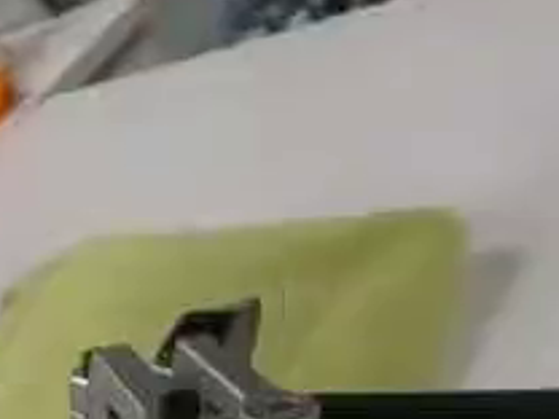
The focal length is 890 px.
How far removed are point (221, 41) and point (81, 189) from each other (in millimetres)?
861

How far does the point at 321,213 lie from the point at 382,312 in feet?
0.324

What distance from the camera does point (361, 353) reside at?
343mm

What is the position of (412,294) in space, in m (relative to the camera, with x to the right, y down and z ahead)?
(0.053, 0.033, 0.352)

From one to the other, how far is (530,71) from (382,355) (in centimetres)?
18.6

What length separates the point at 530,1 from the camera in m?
0.504

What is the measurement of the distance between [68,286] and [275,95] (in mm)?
180

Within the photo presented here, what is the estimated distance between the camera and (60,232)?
1.922 ft

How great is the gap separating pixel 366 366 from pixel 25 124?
0.544 metres

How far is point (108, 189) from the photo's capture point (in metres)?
0.603

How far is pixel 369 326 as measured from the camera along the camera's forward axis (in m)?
0.350

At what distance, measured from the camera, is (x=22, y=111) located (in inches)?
34.26

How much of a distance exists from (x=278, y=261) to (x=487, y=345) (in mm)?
124

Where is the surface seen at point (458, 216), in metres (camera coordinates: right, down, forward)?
(0.077, 0.003, 0.377)

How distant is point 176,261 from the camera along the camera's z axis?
0.455 m

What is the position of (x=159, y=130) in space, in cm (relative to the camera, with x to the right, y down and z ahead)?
(-8.1, -5.6, 63.9)

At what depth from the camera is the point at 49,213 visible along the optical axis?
0.620m

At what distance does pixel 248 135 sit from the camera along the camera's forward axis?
0.557 metres
